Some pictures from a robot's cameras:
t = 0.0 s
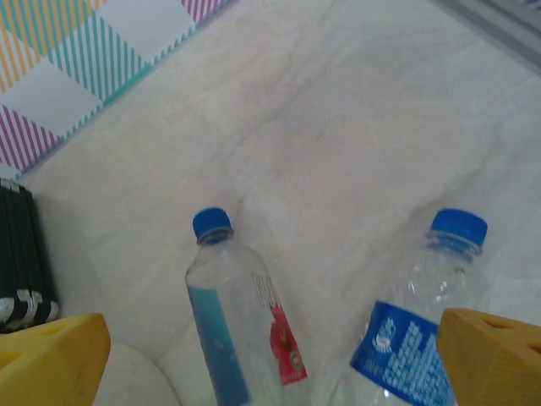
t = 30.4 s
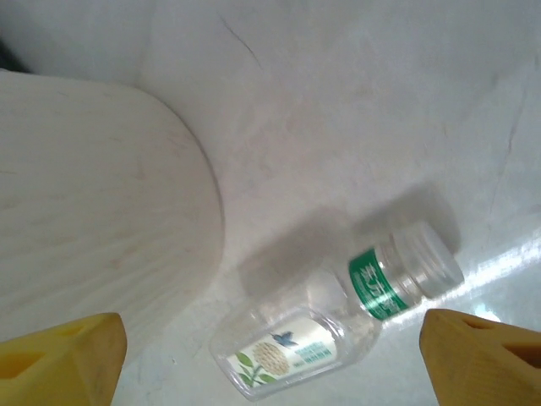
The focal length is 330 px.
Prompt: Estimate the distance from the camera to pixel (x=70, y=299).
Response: Seen from the camera, pixel (x=70, y=299) lies at a depth of 15.4 centimetres.

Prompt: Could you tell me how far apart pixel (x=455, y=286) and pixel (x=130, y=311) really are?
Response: Going straight from pixel (x=455, y=286) to pixel (x=130, y=311) covers 17.9 centimetres.

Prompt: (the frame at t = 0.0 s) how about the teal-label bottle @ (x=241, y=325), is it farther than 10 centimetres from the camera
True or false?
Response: True.

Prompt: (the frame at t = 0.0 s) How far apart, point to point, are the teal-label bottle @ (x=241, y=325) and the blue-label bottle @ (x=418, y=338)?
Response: The vector from the teal-label bottle @ (x=241, y=325) to the blue-label bottle @ (x=418, y=338) has a length of 10.5 centimetres.

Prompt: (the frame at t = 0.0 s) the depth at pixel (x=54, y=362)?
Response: The distance between the lens and pixel (x=54, y=362) is 7.2 centimetres.

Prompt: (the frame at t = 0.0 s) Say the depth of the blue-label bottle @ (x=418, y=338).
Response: Seen from the camera, the blue-label bottle @ (x=418, y=338) lies at a depth of 16.9 centimetres.

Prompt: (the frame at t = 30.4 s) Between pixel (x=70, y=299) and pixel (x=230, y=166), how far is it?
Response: Between pixel (x=230, y=166) and pixel (x=70, y=299), the distance is 14.0 centimetres.

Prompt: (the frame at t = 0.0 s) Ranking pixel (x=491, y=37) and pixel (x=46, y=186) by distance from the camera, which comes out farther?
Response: Between pixel (x=491, y=37) and pixel (x=46, y=186), the one lying at greater depth is pixel (x=46, y=186).

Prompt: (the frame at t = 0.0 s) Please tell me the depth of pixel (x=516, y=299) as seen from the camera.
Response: Pixel (x=516, y=299) is at a depth of 20.3 centimetres.

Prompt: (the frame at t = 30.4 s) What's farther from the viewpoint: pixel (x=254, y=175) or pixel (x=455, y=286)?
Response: Measured from the camera, the farther of pixel (x=254, y=175) and pixel (x=455, y=286) is pixel (x=254, y=175).

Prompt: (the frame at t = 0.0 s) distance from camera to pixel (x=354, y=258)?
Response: The distance from the camera to pixel (x=354, y=258) comes out to 25.1 centimetres.

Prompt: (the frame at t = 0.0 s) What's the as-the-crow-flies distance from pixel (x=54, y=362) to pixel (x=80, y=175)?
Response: The direct distance between pixel (x=54, y=362) and pixel (x=80, y=175) works out to 41.0 centimetres.

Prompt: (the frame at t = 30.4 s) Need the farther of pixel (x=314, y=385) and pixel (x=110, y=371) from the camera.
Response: Comparing pixel (x=314, y=385) with pixel (x=110, y=371), the object at greater depth is pixel (x=314, y=385).

